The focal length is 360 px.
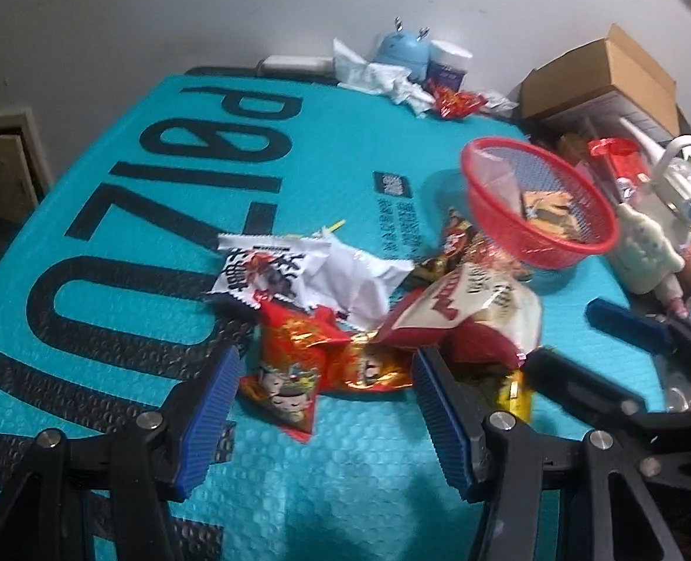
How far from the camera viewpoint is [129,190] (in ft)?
0.90

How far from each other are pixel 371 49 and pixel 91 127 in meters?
0.60

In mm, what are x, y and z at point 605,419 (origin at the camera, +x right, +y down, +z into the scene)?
(90, 49, 93)

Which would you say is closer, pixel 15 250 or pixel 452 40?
pixel 15 250

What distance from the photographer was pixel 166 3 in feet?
1.37

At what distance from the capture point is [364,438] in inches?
7.51

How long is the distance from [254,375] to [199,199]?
168mm

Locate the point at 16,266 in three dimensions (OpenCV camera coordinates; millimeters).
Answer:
(-254, -6, 193)

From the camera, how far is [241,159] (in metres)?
0.33

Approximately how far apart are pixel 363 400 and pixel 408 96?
0.43 m

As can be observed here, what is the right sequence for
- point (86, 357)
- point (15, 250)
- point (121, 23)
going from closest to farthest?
1. point (86, 357)
2. point (15, 250)
3. point (121, 23)

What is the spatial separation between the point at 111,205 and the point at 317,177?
0.19 metres

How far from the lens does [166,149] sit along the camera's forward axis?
32.0 centimetres

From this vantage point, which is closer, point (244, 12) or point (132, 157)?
point (132, 157)

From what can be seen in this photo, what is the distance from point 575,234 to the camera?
29.4cm

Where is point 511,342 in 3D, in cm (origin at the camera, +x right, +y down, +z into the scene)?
(8.1, 3.1, 16.1)

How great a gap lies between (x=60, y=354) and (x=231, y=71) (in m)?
0.50

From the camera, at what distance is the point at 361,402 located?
204 millimetres

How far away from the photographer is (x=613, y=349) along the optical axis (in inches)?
10.32

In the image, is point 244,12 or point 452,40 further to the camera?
point 452,40

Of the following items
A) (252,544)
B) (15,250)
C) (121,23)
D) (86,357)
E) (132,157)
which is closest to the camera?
(252,544)

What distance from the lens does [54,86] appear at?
484mm

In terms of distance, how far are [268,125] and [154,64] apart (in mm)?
352
